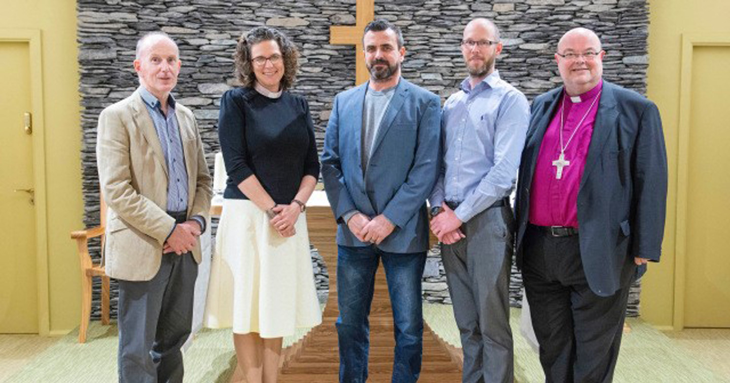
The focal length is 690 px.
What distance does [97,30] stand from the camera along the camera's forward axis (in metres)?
4.69

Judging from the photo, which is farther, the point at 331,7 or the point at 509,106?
the point at 331,7

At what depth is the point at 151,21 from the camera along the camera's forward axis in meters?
4.78

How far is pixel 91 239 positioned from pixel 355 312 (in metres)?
2.75

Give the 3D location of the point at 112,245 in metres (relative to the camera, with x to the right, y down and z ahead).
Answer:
(-0.92, 0.20, 2.50)

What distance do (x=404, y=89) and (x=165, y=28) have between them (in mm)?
2709

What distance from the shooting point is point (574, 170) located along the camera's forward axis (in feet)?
8.03

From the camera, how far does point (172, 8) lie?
189 inches

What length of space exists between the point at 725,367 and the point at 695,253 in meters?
1.11

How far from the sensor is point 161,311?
2.66 meters

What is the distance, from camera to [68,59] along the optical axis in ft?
15.3

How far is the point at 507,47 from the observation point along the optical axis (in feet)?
16.1

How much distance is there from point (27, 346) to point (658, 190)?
3929 mm

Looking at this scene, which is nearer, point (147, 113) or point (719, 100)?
point (147, 113)

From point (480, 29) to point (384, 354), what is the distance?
5.04 feet

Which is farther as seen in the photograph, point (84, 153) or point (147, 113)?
point (84, 153)

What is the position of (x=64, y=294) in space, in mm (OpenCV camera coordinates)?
(-2083, 712, 4766)

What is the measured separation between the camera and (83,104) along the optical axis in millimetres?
4684

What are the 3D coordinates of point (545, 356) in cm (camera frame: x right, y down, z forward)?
(69, 63, 263)

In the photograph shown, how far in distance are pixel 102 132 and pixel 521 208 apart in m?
1.56

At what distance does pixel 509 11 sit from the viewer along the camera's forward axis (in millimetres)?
4906
